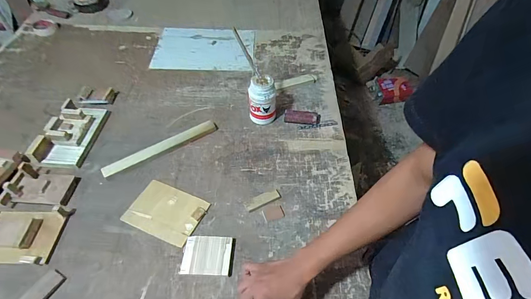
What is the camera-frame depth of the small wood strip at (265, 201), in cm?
73.1
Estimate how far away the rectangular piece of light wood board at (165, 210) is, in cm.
70.0
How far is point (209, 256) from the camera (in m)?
0.629
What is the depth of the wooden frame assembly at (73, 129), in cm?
80.9
